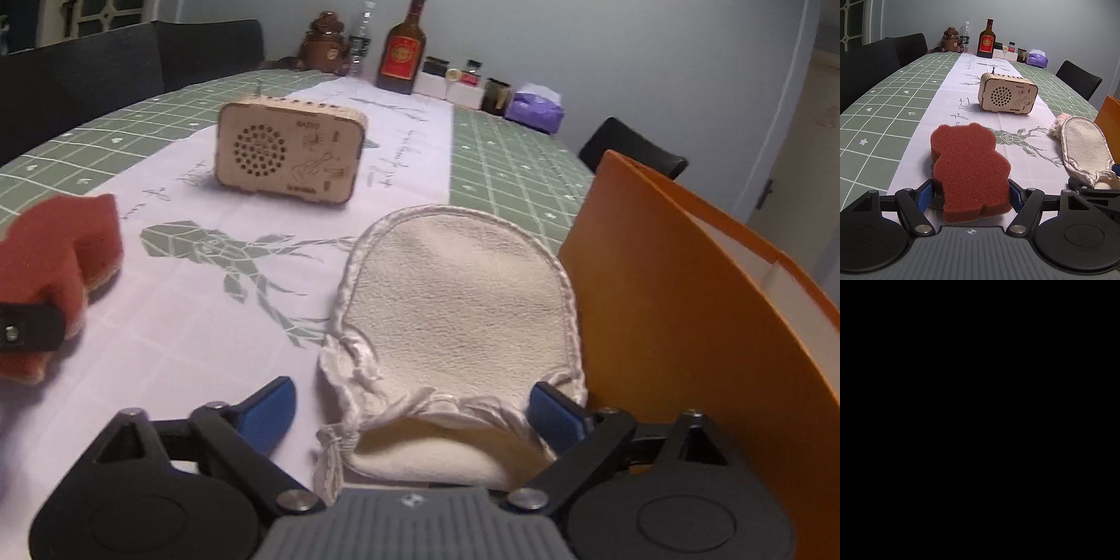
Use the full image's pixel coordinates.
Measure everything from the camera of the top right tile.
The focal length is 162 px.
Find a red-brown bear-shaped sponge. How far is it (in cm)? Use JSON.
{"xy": [968, 165], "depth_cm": 14.0}
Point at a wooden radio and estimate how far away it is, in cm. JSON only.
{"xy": [1007, 94], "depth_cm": 29.6}
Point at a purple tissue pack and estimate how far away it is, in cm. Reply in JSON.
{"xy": [1037, 58], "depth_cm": 90.5}
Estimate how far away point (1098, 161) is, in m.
0.220
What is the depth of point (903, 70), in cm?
49.3
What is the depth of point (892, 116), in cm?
26.3
